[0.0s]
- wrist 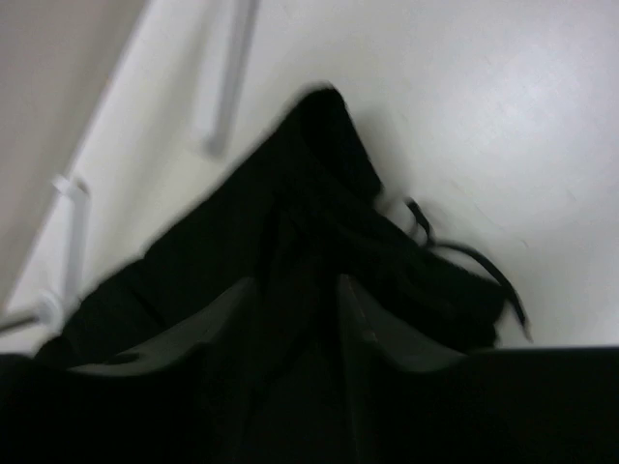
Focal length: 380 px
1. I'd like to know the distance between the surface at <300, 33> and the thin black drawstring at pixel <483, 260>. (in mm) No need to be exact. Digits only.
224
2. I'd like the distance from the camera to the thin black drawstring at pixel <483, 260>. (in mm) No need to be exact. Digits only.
254
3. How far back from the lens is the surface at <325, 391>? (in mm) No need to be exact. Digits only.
292
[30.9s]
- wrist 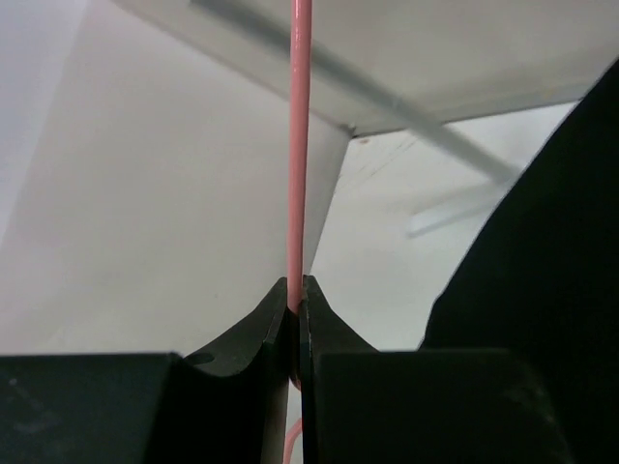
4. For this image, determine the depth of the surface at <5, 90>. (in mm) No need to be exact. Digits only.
590
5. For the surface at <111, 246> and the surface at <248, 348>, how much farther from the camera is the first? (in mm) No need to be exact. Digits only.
617
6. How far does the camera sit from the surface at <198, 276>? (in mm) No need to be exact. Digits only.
790
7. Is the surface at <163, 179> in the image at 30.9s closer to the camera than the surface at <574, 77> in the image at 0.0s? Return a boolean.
false
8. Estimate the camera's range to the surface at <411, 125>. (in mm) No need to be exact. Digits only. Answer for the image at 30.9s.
365
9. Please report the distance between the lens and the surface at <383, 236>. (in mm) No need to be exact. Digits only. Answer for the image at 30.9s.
684
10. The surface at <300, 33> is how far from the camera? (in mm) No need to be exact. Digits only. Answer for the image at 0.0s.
305
